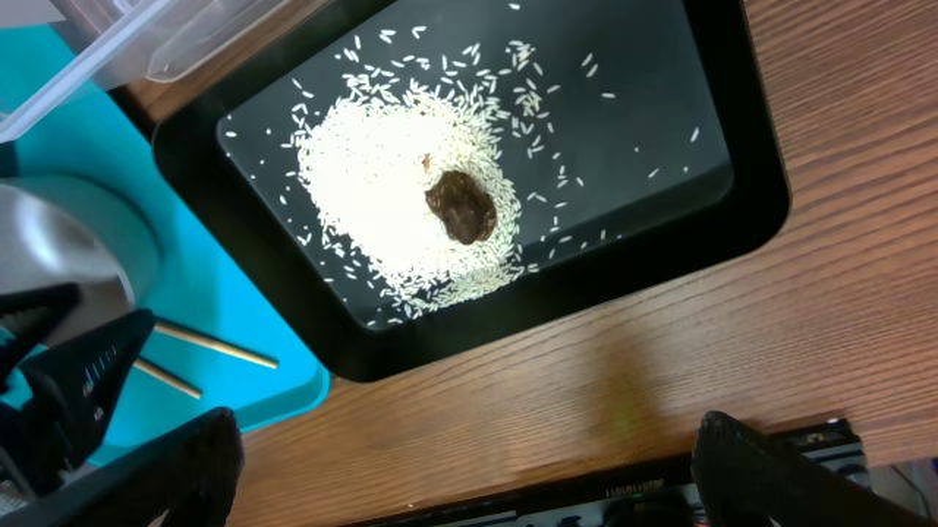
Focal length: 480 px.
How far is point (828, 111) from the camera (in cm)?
22.5
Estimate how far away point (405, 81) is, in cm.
24.1
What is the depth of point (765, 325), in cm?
29.1
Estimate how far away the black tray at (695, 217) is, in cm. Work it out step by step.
Real size: about 27.6 cm
Edge pixels: (217, 238), (751, 56)
Size in the image = sqrt((751 - 217)^2 + (238 - 56)^2) = 564 px
Distance = focal length * real size / size in the image = 480 * 27.6 / 564 = 23.5 cm
